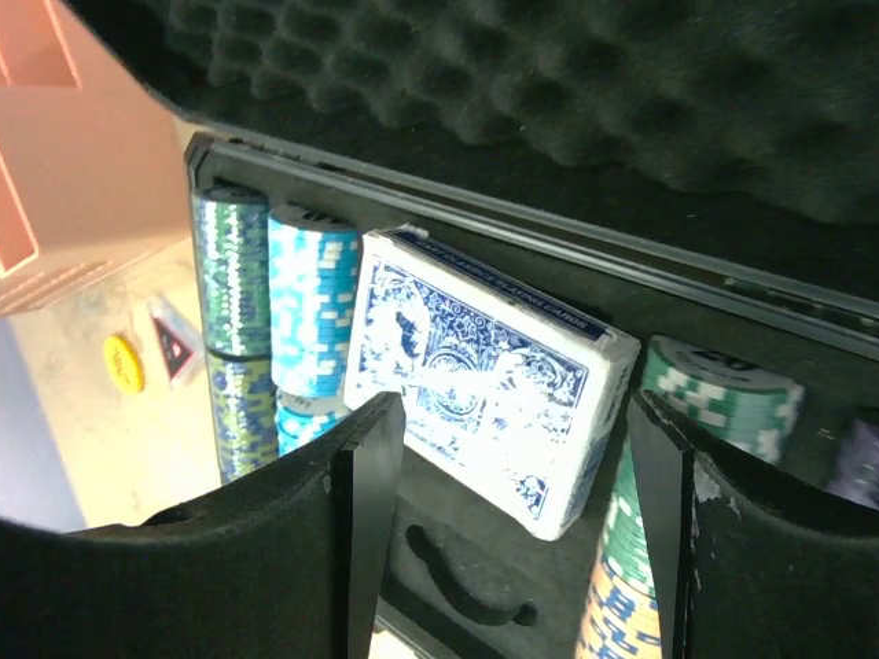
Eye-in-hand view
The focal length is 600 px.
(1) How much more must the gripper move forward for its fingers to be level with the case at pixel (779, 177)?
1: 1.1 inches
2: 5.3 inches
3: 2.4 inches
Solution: 1
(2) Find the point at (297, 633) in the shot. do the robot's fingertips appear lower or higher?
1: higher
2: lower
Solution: 1
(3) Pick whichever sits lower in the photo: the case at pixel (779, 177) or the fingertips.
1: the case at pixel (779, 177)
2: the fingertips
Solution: 2
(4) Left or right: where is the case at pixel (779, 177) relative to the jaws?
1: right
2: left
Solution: 1
